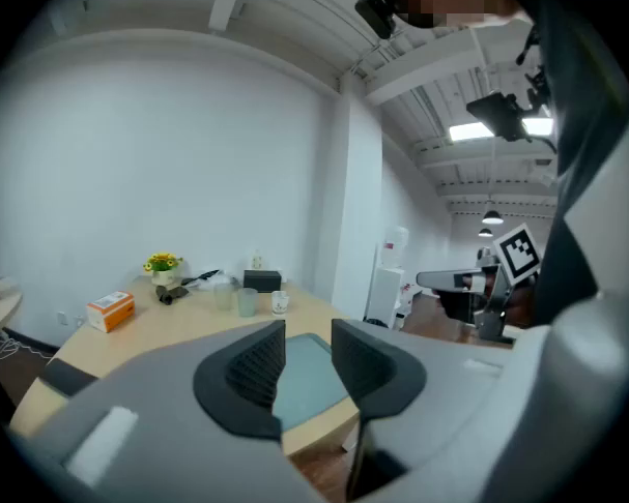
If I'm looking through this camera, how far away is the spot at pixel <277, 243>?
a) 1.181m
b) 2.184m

a)

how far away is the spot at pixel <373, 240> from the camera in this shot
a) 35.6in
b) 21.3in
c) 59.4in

c)

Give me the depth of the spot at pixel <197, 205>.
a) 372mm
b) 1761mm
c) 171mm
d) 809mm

d)

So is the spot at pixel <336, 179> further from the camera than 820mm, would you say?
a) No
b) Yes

b)

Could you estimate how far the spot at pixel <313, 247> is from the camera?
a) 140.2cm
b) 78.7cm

a)

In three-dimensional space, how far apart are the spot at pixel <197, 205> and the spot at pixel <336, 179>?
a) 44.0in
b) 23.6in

a)

